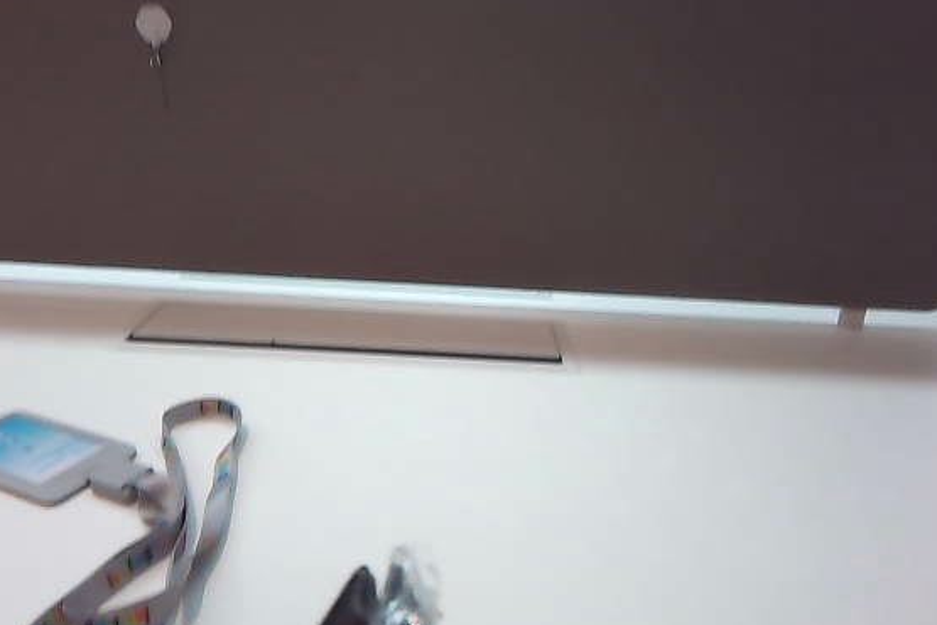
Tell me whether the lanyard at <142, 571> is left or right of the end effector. left
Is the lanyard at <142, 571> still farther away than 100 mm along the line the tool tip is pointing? yes
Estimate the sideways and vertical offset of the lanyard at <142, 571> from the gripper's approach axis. left by 149 mm, down by 238 mm
